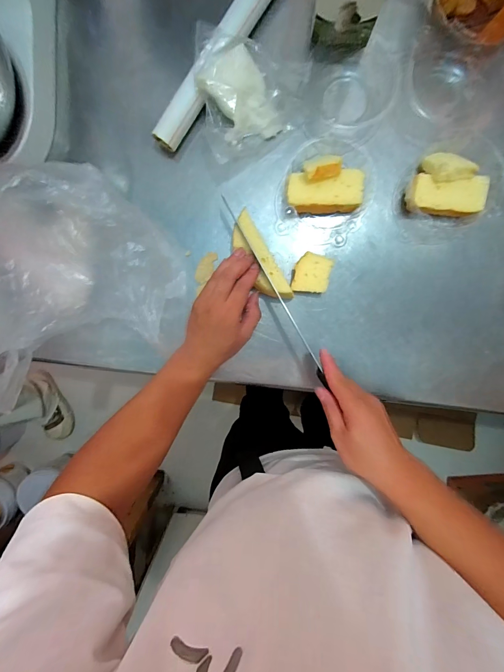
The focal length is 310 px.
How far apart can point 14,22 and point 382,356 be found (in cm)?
59.9

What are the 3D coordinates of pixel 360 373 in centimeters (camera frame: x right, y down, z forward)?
(15.2, 5.3, 43.5)

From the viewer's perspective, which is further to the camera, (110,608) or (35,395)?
(35,395)

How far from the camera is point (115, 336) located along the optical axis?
450 mm

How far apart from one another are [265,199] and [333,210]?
92 mm

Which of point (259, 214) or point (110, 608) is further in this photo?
point (259, 214)

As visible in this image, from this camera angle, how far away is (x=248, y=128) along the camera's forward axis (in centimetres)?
38.6

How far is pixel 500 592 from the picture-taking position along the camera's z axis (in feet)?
0.843

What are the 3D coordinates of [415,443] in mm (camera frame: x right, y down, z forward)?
(678, 446, 1283)

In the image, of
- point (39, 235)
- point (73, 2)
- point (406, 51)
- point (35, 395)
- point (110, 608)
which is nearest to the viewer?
point (110, 608)

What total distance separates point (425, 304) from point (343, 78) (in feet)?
0.986

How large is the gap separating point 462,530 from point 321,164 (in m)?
0.403

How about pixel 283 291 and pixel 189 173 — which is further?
pixel 189 173

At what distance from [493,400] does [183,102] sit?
1.870 ft

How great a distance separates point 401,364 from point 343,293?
0.128m

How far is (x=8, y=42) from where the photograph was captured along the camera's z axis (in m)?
0.355

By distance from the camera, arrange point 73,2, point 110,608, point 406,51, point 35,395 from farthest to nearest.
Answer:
point 35,395 → point 73,2 → point 406,51 → point 110,608

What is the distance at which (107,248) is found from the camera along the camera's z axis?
0.344 m

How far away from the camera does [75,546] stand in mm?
229

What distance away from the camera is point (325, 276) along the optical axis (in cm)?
39.8

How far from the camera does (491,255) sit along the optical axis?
40.6 centimetres

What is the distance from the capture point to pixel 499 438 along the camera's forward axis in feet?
4.105

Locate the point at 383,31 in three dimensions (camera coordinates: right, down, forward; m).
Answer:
(0.153, -0.355, 0.361)
